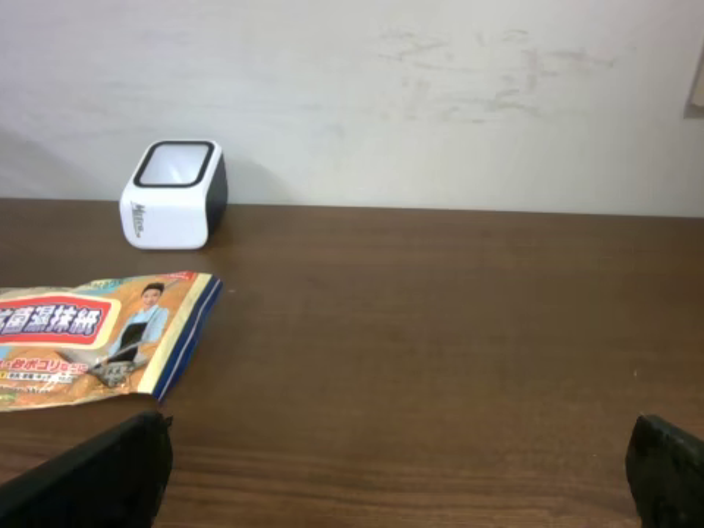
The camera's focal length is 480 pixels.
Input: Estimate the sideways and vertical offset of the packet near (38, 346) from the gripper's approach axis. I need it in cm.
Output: Aligning the claw with the packet near (38, 346) in the tool frame takes 25.0cm to the left and 11.8cm down.
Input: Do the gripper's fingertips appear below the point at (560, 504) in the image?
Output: No.
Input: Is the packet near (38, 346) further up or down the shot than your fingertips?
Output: In the shot, the packet near (38, 346) appears further up.
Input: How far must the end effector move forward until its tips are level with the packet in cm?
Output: Only counting the approach direction, the packet is forward of the fingertip plane by 19.9cm.
